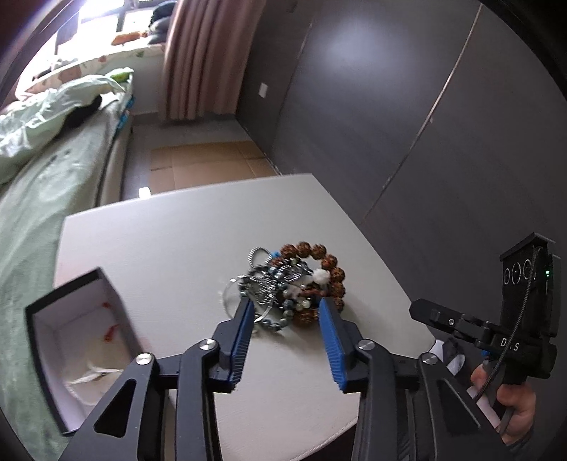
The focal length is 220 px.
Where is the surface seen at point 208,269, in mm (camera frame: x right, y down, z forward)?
(-83, 25, 226)

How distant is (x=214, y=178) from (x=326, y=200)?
81.4cm

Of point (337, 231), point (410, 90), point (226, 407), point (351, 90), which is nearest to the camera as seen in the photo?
point (226, 407)

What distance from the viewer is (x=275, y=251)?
0.265 meters

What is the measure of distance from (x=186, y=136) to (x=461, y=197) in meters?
1.478

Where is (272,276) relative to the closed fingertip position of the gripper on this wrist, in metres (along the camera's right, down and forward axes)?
(-0.013, -0.005, 0.086)

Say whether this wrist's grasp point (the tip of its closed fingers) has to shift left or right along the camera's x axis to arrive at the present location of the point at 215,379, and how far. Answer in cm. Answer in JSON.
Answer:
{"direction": "left", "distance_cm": 2.4}

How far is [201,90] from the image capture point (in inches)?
44.63

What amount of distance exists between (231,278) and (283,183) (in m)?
0.195

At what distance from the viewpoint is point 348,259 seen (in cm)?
28.8

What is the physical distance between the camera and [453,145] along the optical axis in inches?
15.42

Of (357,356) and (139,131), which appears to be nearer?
(357,356)

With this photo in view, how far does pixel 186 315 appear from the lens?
0.189 m

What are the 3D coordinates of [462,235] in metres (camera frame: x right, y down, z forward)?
(0.464, -0.029, 0.434)

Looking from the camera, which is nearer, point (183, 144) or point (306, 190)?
point (306, 190)

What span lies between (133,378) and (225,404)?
0.434 feet

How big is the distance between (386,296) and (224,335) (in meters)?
0.245

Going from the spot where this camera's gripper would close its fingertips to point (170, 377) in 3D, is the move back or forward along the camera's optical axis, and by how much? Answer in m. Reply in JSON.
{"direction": "back", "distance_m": 0.070}

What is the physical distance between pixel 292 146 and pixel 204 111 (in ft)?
2.871

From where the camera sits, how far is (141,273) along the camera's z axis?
0.645 feet

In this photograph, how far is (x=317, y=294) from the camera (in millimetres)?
214

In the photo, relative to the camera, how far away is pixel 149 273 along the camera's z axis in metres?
0.200

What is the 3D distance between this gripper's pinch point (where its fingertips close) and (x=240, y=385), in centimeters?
10.1

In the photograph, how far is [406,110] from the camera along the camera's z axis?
471 millimetres

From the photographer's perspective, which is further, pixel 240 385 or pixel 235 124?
pixel 235 124

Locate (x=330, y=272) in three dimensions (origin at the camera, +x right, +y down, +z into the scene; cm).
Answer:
(4.7, 2.8, 22.7)

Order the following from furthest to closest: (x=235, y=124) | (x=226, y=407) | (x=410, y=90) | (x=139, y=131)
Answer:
1. (x=235, y=124)
2. (x=139, y=131)
3. (x=410, y=90)
4. (x=226, y=407)
